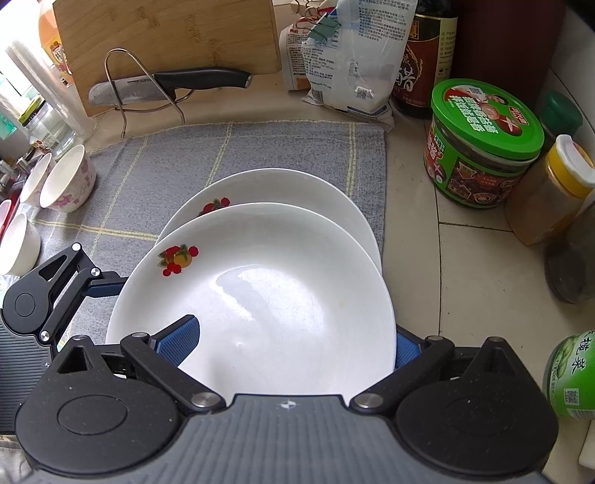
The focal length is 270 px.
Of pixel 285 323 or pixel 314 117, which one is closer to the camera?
pixel 285 323

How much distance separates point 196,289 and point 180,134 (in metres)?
0.255

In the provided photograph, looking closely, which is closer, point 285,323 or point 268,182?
point 285,323

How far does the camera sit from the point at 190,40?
0.238m

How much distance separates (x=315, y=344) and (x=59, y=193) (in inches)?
17.61

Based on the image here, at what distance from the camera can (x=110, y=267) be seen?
0.885ft

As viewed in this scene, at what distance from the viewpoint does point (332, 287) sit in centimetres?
14.3

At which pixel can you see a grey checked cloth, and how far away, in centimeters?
(167, 167), 30.8 centimeters

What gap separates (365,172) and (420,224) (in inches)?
2.78

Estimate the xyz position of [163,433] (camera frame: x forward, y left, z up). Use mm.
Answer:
(43, 25, -36)

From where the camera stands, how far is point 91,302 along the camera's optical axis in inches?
10.17

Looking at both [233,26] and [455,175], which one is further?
[233,26]

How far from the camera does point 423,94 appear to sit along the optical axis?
0.737 ft

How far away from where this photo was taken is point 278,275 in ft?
0.530

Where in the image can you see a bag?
(356, 56)

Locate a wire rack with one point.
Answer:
[150,80]

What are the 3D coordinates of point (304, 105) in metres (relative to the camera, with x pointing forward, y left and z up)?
(0.301, -0.019, 0.181)

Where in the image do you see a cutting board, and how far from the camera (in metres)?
(167, 33), 0.231 metres

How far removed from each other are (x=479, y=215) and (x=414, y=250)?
3.06 inches

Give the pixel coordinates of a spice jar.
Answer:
(550, 190)

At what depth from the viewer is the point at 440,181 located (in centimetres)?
21.1

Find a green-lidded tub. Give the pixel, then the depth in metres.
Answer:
[479, 145], 0.146 metres

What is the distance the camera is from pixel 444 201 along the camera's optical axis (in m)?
0.219
